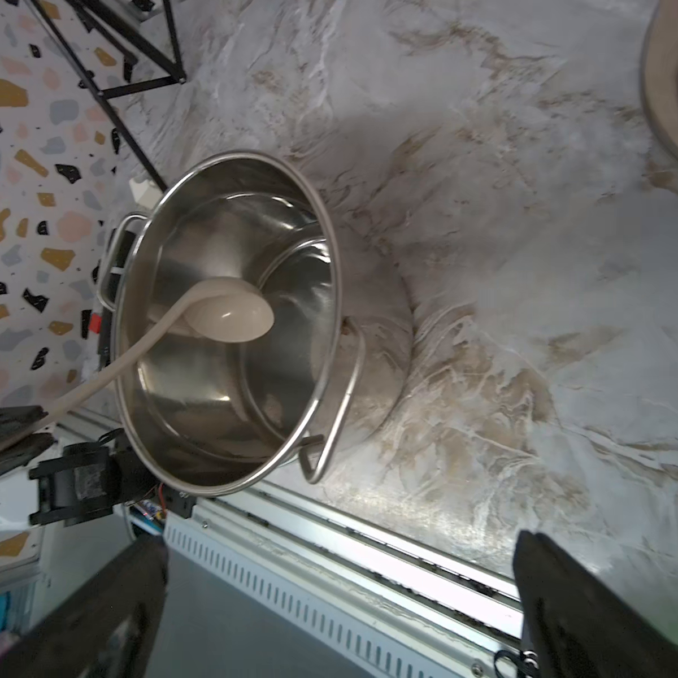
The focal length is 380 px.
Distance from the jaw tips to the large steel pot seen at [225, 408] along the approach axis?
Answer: 27.2 centimeters
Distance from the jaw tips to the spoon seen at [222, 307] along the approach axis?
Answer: 21.5 centimeters
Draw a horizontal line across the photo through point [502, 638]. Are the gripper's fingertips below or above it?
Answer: above
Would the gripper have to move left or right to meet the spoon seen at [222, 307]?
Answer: left
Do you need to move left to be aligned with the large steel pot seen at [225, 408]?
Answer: yes
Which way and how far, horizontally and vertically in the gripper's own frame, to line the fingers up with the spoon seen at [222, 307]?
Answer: 9.9 centimeters left and 2.6 centimeters down
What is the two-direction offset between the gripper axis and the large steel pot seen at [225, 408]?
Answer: 13.1 centimeters left and 16.0 centimeters down
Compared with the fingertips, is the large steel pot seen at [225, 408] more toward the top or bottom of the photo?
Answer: top
